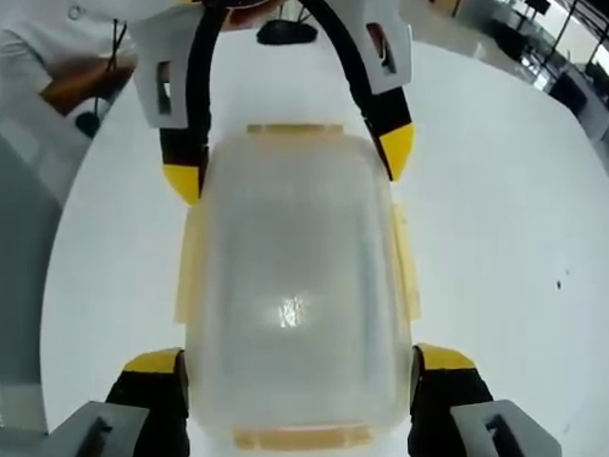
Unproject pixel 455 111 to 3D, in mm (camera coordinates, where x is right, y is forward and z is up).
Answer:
(215, 290, 163)

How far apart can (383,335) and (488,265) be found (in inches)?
5.95

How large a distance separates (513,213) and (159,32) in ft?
1.126

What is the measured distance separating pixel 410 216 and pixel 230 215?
15.3 cm

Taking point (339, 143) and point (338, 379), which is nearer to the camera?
point (338, 379)

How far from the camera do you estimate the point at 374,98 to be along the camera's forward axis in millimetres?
101

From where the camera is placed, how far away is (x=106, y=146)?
0.242 metres

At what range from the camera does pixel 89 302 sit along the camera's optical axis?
16.7cm

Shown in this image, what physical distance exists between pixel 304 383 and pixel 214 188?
126 mm

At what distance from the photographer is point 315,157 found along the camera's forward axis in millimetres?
169

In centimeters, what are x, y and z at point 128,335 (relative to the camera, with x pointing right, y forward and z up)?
(-14.3, 16.1, -8.8)

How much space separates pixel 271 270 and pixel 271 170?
0.066 m

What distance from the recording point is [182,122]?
0.344 ft

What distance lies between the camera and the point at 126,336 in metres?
0.160

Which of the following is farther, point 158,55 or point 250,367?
point 250,367

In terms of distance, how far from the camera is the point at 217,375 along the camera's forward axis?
0.117 m

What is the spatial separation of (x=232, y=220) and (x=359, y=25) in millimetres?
125

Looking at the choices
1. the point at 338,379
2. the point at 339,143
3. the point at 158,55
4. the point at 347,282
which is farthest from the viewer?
the point at 339,143

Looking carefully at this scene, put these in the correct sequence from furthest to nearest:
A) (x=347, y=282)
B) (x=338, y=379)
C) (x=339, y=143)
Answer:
(x=339, y=143), (x=347, y=282), (x=338, y=379)

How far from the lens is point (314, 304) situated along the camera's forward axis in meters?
0.138

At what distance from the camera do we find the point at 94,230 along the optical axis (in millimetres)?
196

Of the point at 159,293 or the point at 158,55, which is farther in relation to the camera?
the point at 159,293

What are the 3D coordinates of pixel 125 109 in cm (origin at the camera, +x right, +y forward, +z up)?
(-25.3, 27.0, 16.9)
